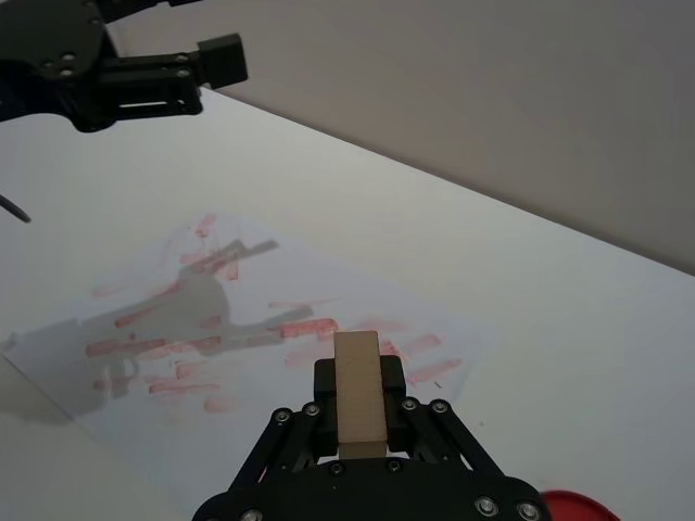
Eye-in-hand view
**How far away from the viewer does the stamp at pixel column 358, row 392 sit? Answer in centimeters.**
about 15.1 cm

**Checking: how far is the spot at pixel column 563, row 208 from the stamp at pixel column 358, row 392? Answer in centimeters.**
about 32.3 cm

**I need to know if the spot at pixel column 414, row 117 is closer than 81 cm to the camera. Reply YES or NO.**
YES

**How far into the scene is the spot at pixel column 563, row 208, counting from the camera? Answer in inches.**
about 15.4 in

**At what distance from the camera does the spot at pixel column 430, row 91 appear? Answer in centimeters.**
about 41.2 cm

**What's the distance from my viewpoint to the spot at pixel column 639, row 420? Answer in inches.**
about 10.2 in

